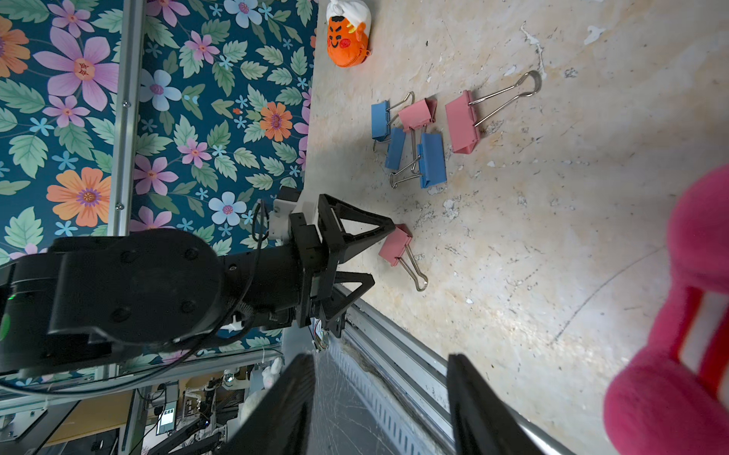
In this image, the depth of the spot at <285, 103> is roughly 0.779 metres.
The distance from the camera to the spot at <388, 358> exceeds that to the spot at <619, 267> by 0.200 metres.
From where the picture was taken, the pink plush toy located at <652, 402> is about 0.091 metres away.
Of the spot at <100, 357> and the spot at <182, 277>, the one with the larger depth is the spot at <100, 357>.
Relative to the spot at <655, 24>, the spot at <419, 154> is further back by 0.158 metres.
